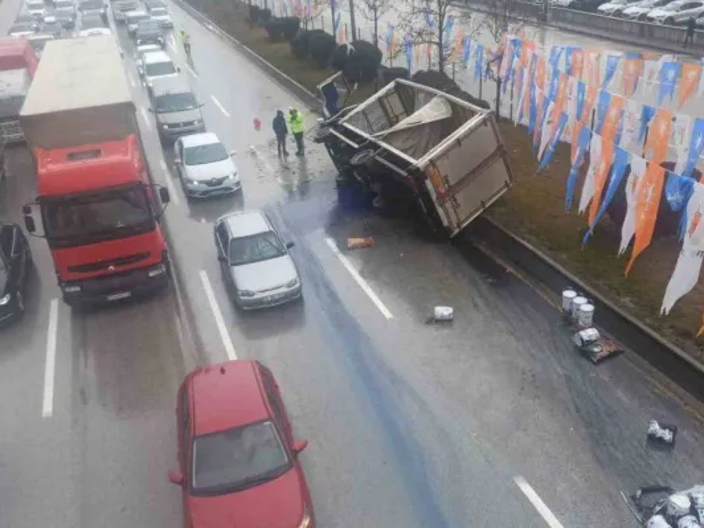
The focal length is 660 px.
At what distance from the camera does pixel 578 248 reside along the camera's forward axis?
591 inches

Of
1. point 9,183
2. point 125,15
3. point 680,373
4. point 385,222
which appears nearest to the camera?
point 680,373

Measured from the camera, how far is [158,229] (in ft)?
46.3

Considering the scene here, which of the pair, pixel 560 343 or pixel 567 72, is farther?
pixel 567 72

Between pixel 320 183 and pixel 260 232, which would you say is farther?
pixel 320 183

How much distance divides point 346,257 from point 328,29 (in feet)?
122

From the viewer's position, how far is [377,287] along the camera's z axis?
14.9 metres

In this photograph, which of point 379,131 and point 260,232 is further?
point 379,131

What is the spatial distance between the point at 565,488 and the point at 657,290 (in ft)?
18.5

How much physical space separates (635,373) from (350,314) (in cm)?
573

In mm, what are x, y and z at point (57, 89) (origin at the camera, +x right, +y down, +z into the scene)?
(-7788, -4635, 18143)

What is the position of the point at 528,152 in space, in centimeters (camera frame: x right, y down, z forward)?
(563, -355, 2088)

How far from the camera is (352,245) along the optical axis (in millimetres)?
16875

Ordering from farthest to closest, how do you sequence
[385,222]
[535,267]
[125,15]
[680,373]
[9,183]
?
[125,15]
[9,183]
[385,222]
[535,267]
[680,373]

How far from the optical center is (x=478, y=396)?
440 inches

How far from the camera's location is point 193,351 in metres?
13.1

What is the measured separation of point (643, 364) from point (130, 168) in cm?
1054

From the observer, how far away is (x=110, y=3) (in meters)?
62.9

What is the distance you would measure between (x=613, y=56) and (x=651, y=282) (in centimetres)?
945

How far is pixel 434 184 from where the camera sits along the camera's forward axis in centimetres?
1508

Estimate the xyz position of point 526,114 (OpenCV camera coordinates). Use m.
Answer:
(5.96, -5.13, 22.44)

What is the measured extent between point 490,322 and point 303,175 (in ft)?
34.2

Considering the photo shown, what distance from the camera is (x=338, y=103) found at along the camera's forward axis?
911 inches
